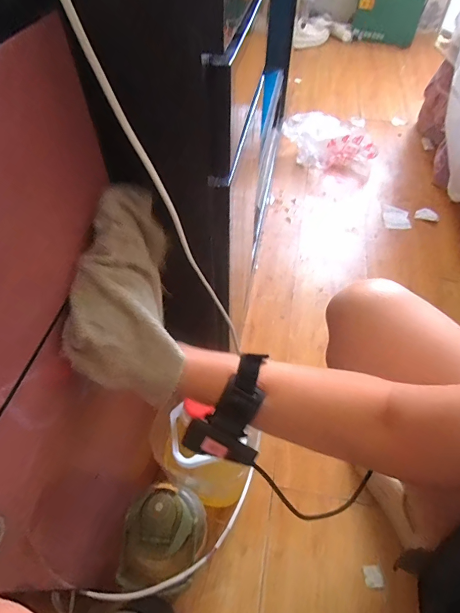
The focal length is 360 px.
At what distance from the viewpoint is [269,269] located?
1031mm

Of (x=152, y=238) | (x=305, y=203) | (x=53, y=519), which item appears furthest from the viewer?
(x=305, y=203)

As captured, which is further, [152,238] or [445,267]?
[445,267]

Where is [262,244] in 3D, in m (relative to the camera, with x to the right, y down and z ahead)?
(0.097, -0.185, 1.087)

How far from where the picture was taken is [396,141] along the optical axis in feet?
4.63

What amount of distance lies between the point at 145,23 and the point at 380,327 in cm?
38.5

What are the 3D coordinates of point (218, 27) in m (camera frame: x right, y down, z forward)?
(-0.008, -0.200, 0.260)

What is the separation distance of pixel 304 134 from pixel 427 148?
19.45 inches

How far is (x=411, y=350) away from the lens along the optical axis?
438 millimetres

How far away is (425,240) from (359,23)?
1.41 meters

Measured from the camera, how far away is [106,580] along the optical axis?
537 mm

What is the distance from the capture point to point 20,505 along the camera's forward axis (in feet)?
1.68

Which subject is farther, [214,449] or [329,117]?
[329,117]

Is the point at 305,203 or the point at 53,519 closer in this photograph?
the point at 53,519

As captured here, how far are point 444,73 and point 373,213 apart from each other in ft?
1.88

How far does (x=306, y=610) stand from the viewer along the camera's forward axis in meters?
0.60

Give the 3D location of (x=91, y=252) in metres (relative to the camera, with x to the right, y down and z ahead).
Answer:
(-0.123, -0.048, 0.324)

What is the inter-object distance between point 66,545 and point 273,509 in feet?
1.15

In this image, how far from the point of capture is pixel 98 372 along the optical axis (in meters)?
0.33

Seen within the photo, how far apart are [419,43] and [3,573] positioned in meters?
2.51

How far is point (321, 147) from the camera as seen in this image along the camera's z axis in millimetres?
1249

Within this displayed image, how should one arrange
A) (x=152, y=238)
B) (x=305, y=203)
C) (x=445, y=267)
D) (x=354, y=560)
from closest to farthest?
(x=152, y=238), (x=354, y=560), (x=445, y=267), (x=305, y=203)

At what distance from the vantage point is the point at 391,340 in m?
0.44
